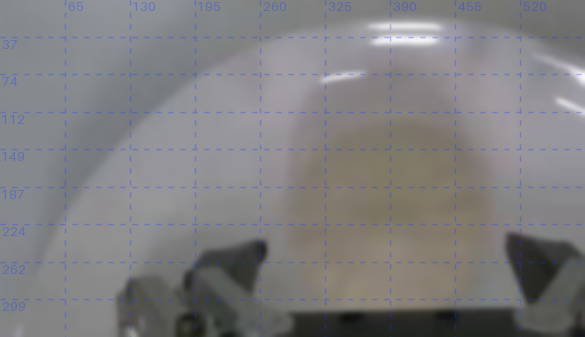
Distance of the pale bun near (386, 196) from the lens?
283 mm
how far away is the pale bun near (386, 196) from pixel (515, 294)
69 mm
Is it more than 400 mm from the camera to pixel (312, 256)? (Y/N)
N
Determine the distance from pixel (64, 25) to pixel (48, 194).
78 mm
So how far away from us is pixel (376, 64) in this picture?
274 mm
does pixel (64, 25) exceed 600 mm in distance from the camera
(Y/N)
N
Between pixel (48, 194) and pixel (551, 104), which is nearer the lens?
pixel (551, 104)
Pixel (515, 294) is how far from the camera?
277 mm
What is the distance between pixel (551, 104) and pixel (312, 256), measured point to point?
121 mm
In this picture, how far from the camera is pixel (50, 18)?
314 mm
